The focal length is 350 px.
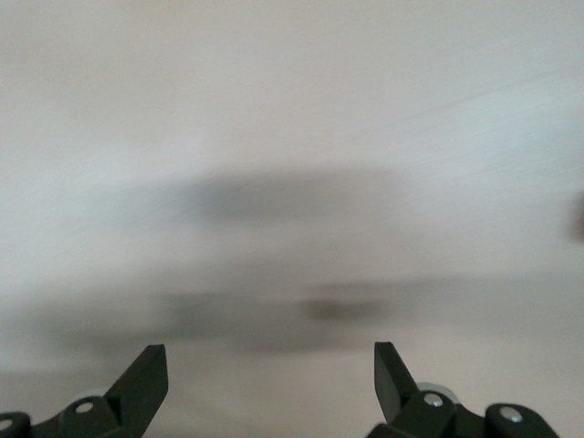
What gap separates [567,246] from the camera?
19.4 centimetres

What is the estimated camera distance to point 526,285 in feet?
0.657

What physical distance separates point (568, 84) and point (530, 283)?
0.109 meters

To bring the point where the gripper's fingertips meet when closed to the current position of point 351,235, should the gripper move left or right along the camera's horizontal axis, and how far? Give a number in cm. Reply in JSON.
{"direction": "right", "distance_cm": 4.6}

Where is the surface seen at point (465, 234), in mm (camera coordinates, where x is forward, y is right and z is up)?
(203, 99, -8)

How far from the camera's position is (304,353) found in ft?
0.760

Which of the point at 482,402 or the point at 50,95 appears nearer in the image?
the point at 482,402

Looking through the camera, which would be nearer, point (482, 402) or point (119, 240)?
point (482, 402)

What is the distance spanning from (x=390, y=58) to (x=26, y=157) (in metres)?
0.259

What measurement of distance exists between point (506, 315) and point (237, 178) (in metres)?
0.181

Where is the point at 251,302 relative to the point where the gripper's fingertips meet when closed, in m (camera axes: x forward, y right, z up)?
(0.071, -0.018, 0.005)

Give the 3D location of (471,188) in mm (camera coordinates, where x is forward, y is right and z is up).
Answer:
(199, 100, 18)

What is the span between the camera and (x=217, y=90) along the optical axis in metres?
0.220

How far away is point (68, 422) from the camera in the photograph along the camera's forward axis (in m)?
0.097

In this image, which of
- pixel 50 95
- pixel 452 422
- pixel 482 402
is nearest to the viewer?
pixel 452 422

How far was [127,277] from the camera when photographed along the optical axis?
250 mm

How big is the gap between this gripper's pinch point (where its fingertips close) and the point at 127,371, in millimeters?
63

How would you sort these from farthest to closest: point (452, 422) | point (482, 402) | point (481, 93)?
point (482, 402)
point (481, 93)
point (452, 422)

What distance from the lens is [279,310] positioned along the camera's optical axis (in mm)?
231

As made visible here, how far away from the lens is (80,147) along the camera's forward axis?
244mm

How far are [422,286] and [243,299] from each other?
115 mm

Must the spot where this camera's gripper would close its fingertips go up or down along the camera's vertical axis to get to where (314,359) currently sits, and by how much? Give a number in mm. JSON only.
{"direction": "down", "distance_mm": 31}

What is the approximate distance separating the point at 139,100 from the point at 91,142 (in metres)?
0.047

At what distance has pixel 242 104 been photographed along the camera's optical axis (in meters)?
0.218

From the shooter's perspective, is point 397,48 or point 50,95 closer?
point 397,48

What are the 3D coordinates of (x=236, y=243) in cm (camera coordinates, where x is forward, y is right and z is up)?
(23.1, -3.8, -1.5)

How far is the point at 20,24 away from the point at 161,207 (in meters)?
0.158
